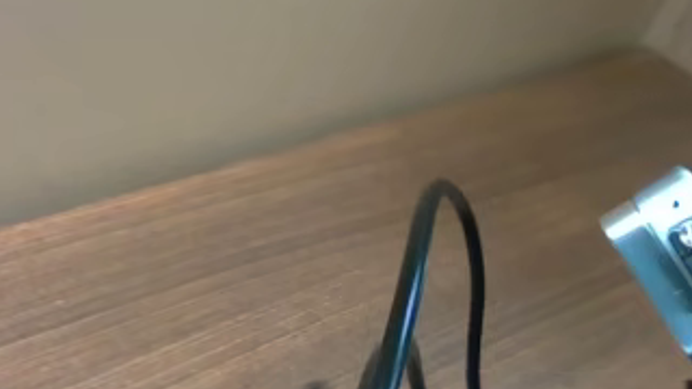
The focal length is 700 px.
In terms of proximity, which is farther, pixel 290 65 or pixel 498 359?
pixel 290 65

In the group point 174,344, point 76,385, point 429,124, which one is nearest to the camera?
point 76,385

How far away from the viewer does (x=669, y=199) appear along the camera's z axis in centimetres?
15.2

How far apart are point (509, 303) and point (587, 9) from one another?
1.318 feet

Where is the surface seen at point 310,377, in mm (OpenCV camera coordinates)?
(-22, 115, 440)

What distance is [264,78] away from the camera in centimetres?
55.9

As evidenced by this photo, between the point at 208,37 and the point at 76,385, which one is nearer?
the point at 76,385

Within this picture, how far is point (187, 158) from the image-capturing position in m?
0.566

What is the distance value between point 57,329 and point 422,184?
30.7 cm

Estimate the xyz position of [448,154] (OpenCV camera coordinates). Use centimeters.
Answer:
(9.3, -3.6, 63.4)

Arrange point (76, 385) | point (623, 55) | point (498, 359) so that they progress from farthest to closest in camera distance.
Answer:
point (623, 55) > point (498, 359) > point (76, 385)

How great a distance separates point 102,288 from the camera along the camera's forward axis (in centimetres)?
46.2

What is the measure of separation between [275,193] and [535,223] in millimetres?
217

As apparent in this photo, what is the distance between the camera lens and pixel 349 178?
585mm

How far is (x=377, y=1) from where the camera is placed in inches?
22.53

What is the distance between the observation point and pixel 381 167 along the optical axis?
60.4 cm

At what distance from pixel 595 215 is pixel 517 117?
13.8 cm

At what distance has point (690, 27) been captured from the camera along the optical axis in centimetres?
83.2

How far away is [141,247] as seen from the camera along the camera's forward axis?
494 mm

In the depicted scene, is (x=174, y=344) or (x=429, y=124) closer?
(x=174, y=344)

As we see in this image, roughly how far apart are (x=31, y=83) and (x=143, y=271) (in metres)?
0.141

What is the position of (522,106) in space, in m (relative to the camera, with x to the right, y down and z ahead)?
(0.180, -0.089, 0.713)

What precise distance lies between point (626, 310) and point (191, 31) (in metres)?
0.380
